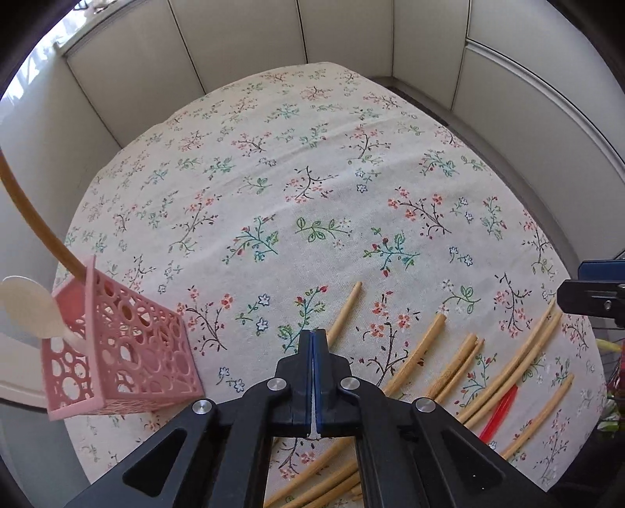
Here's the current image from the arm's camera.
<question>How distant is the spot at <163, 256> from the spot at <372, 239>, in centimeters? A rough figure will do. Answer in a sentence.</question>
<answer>The spot at <163, 256> lies at a distance from the spot at <372, 239> of about 20 centimeters.</answer>
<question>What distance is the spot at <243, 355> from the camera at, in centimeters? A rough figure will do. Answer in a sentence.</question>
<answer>The distance from the camera to the spot at <243, 355> is 16 centimeters.</answer>
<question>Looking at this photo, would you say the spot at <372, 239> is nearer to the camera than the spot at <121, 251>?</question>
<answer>yes</answer>
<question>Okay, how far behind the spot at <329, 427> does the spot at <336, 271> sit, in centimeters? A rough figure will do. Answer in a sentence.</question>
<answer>Depth-wise, the spot at <336, 271> exceeds the spot at <329, 427> by 12 centimeters.</answer>
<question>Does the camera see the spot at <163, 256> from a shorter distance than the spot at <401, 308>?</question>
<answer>no</answer>
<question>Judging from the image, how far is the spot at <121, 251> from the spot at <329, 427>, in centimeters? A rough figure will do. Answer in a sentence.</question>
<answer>The distance from the spot at <121, 251> to the spot at <329, 427> is 29 centimeters.</answer>
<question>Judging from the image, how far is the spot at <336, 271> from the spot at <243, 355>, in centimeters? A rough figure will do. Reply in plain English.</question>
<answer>Straight-line distance, the spot at <336, 271> to the spot at <243, 355>: 9 centimeters.</answer>
